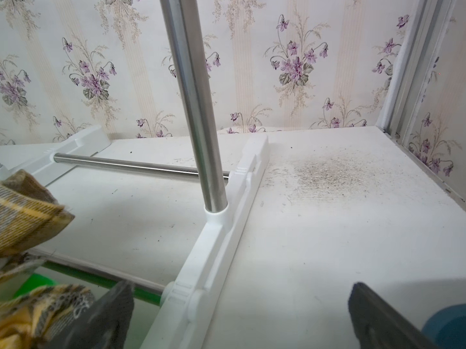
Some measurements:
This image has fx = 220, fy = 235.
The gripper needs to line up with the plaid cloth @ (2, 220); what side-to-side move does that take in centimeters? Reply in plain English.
The left/right gap between the gripper fingers and the plaid cloth @ (2, 220) measures 13.1 centimeters left.
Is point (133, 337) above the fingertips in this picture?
Nope.
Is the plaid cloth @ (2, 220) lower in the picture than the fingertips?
Nope.
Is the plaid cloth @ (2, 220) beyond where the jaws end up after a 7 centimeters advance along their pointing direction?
Nope
